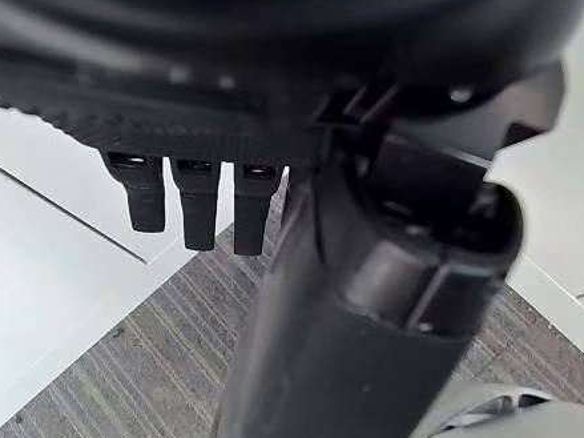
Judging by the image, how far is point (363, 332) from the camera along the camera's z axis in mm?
53

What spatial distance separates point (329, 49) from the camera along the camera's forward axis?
0.164 ft

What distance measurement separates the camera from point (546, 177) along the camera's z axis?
490mm

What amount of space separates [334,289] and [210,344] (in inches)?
24.89

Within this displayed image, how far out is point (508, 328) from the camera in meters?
0.635

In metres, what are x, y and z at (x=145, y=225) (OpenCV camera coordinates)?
(-0.054, 0.003, 0.146)

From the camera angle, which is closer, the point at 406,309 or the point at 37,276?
the point at 406,309

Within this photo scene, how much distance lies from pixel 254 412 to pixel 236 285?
23.98 inches

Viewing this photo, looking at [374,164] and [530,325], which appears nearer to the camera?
[374,164]

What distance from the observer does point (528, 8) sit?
50 mm

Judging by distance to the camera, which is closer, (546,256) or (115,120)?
(115,120)

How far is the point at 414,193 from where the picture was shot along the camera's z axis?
0.056 m

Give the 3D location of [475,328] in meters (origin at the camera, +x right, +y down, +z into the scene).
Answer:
(0.026, 0.015, 0.057)

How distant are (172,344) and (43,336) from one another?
0.615 feet

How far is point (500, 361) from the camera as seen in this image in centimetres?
62.2

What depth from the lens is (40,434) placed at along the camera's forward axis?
1.973 ft

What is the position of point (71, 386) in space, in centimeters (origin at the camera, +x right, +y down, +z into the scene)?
(-36.2, 27.4, 62.0)

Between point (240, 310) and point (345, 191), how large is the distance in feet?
2.052

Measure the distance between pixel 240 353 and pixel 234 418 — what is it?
0.48 inches

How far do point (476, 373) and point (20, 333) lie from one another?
66.6cm

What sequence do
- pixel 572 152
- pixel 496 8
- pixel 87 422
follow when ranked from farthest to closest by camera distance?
pixel 87 422
pixel 572 152
pixel 496 8

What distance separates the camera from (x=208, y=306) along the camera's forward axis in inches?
25.76

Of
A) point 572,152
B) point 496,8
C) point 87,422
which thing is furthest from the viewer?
point 87,422
